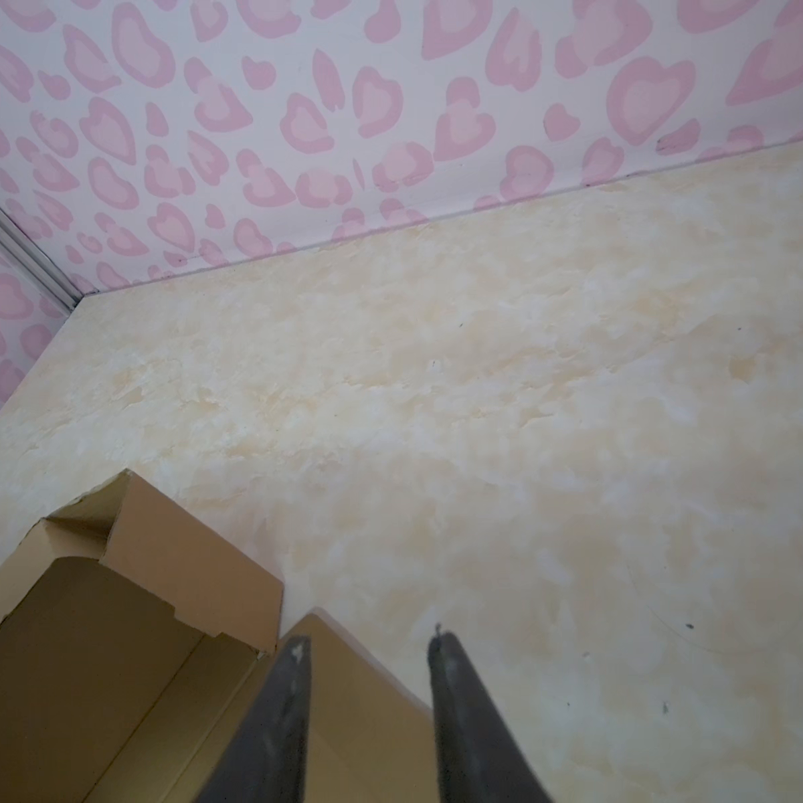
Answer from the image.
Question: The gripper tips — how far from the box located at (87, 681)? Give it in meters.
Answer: 0.274m

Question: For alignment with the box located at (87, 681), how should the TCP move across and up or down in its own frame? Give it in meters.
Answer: 0.174m to the left and 0.180m down

